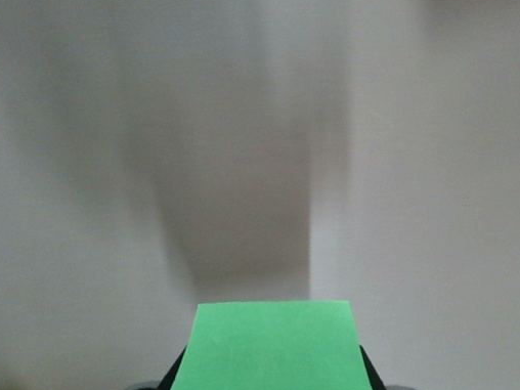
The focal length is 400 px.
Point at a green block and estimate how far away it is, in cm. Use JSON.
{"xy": [275, 365], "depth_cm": 12.2}
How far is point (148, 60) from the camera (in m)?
0.17
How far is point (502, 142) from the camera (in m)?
0.20
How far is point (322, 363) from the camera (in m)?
0.12
